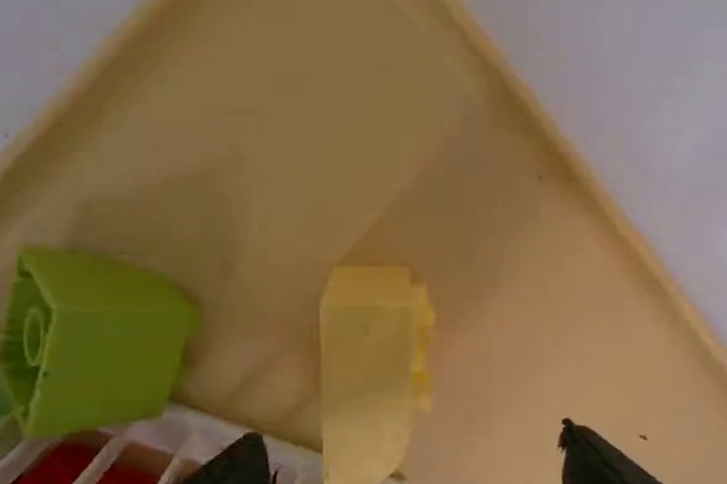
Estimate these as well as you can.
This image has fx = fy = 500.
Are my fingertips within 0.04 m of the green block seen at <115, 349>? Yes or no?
No.

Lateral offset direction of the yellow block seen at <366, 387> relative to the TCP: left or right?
left

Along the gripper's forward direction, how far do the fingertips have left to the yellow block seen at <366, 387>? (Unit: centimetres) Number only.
1.9

